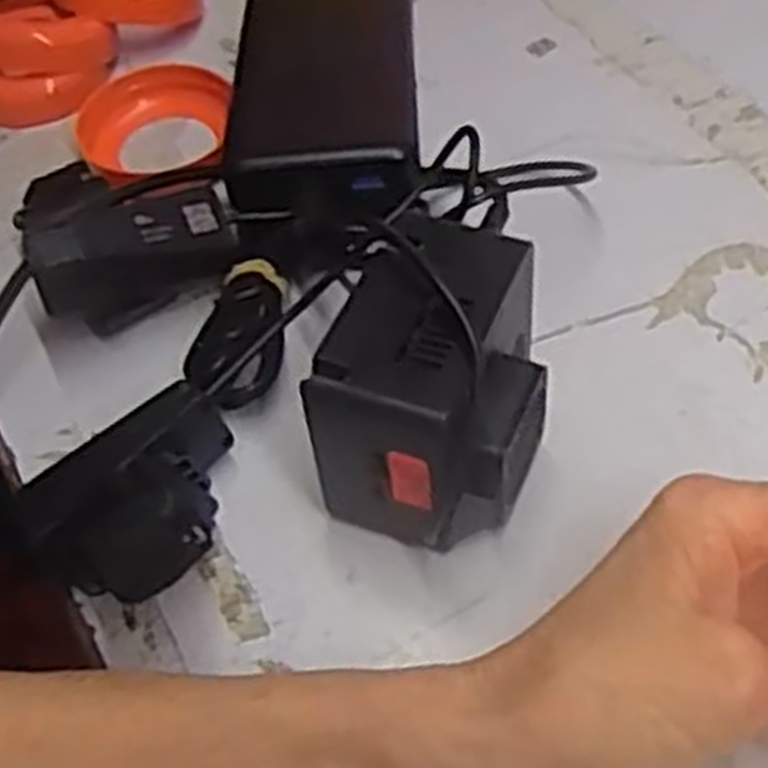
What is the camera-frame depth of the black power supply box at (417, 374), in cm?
35.5
